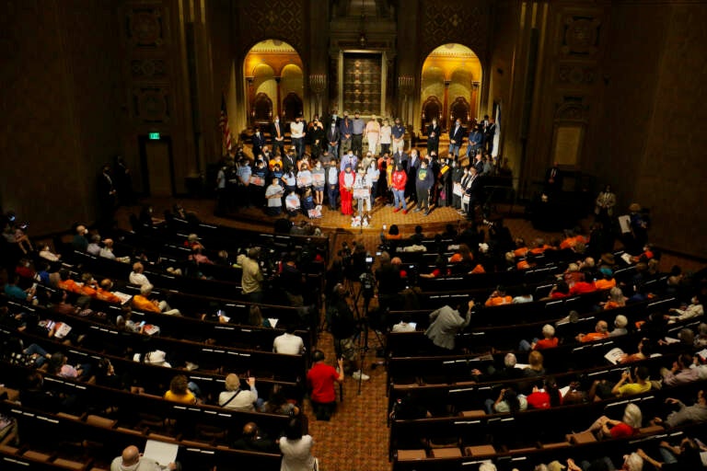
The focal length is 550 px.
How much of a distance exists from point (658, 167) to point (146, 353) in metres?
13.4

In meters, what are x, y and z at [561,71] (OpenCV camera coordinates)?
(6.25, -4.95, 16.70)

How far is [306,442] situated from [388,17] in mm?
18424

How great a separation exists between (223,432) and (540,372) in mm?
4226

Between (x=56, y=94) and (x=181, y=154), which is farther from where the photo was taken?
(x=181, y=154)

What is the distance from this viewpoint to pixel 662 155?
47.7 feet

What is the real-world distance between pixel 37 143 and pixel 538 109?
14.1m

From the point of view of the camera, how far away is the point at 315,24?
822 inches

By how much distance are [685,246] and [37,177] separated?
16.7 meters

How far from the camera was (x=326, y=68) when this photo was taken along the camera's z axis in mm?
21375

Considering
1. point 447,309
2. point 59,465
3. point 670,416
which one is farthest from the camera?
point 447,309

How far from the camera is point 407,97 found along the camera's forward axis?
2147 cm

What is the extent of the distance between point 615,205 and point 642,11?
5320 mm

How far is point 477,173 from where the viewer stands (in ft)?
50.6

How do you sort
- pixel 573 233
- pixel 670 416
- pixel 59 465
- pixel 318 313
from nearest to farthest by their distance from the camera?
pixel 59 465
pixel 670 416
pixel 318 313
pixel 573 233

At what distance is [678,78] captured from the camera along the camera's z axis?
13914 millimetres

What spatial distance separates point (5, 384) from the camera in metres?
7.40

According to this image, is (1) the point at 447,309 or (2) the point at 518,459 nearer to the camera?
(2) the point at 518,459

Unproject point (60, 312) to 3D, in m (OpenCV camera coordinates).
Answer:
(-4.55, 1.19, 8.61)

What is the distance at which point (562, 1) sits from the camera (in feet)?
53.0

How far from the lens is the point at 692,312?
30.2 ft

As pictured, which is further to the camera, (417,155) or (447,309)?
(417,155)

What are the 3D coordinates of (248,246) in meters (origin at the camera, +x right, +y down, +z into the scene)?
(-2.23, 0.24, 11.71)
